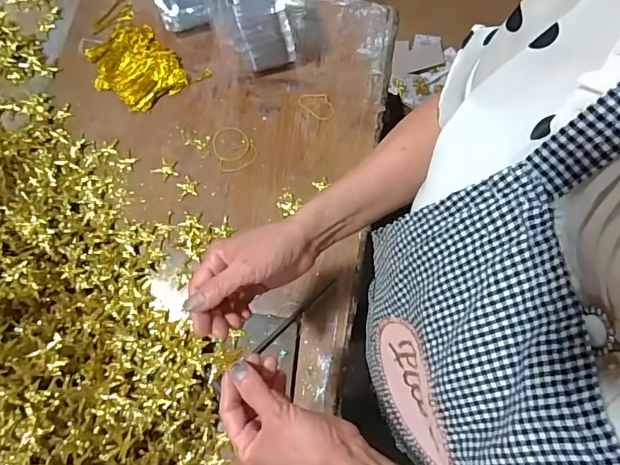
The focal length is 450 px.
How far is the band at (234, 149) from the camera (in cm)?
66.2
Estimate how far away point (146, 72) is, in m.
0.69
